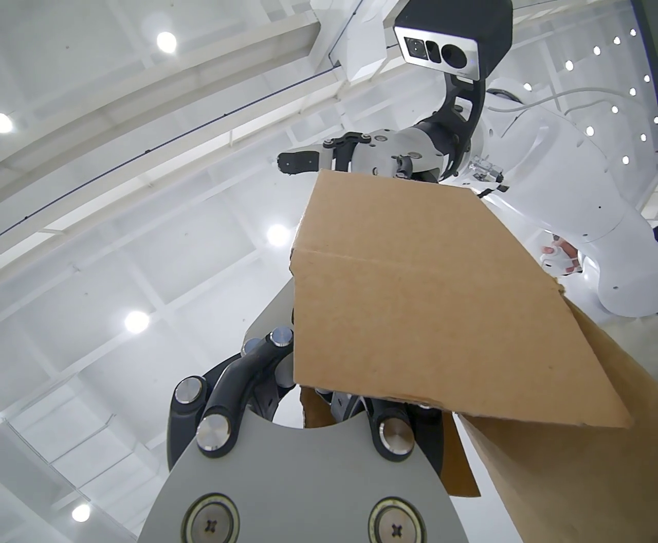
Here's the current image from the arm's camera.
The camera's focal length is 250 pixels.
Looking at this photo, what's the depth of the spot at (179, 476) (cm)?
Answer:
About 5.1 cm from the camera.
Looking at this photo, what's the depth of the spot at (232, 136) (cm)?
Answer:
About 334.4 cm from the camera.
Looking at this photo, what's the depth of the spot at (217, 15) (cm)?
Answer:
About 274.6 cm from the camera.
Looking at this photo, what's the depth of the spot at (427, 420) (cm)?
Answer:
About 6.5 cm from the camera.
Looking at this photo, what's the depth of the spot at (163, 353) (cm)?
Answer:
About 377.4 cm from the camera.
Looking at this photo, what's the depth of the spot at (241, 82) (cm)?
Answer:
About 335.3 cm from the camera.
